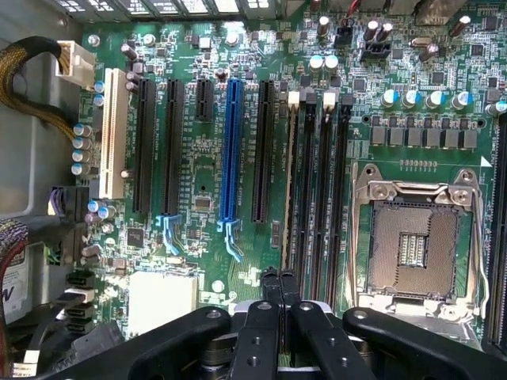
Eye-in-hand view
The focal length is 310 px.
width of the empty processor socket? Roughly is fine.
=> The empty processor socket has a width of 49 mm.
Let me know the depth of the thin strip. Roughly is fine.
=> The thin strip sits 185 mm from the camera.
